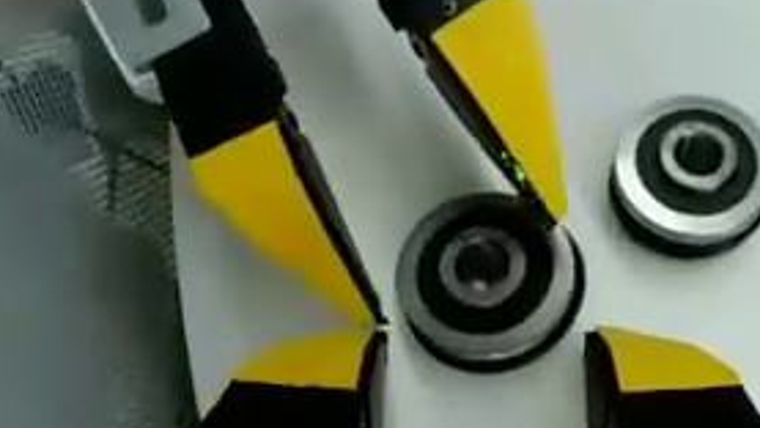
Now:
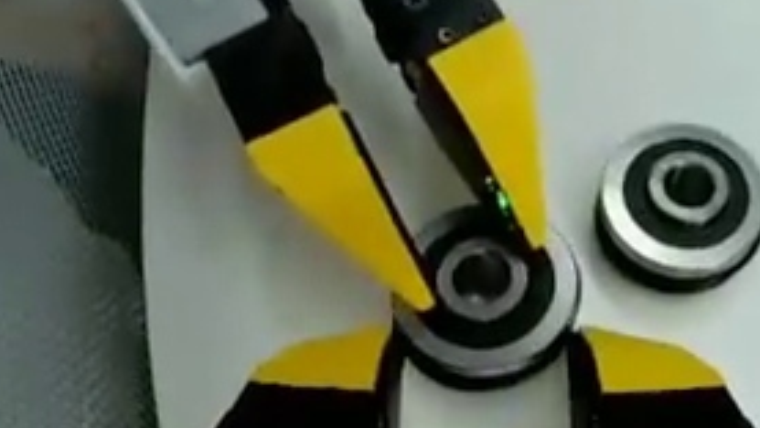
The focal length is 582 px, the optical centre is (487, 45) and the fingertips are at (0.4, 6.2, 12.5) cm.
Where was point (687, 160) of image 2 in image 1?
[696, 130]
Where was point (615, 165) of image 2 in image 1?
[628, 136]
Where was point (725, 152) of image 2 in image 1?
[733, 121]
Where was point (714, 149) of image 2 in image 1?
[722, 118]
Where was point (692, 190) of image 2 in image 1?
[702, 159]
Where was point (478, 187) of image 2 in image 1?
[498, 160]
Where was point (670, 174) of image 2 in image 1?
[680, 143]
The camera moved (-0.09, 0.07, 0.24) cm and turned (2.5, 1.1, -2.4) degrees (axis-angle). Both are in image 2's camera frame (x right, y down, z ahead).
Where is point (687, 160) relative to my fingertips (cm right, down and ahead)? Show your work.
Match in image 1: (696, 130)
Lens distortion: small
Without the rotation = (696, 130) rotated by (-2.5, -1.1, 2.4) degrees = (681, 164)
Parallax in x = 681 - 687 = -6 px, too small to triangulate
Depth by eye ≈ 13.2 cm
Right of the camera ≈ 4.8 cm
Down from the camera ≈ 2.8 cm
From the fingertips = (right, down, depth) - fingertips = (4.8, 2.8, 13.2) - (0.4, 6.2, 12.5) = (4.4, -3.4, 0.7) cm
Would closing now pinch that exact spot? no
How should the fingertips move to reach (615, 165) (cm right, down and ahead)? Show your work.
Match in image 1: (628, 136)
Lens distortion: small
Without the rotation = (628, 136) rotated by (-2.5, -1.1, 2.4) degrees = (613, 167)
Parallax in x = 613 - 615 = -2 px, too small to triangulate
Depth by eye ≈ 13.6 cm
Right of the camera = (x - centre x) · depth / focal length = (615 - 487) · 13.6 / 582 = 3.0 cm
Down from the camera = (y - centre y) · depth / focal length = (165 - 45) · 13.6 / 582 = 2.8 cm
From the fingertips = (right, down, depth) - fingertips = (3.0, 2.8, 13.6) - (0.4, 6.2, 12.5) = (2.6, -3.4, 1.1) cm
Would closing now pinch that exact spot? no
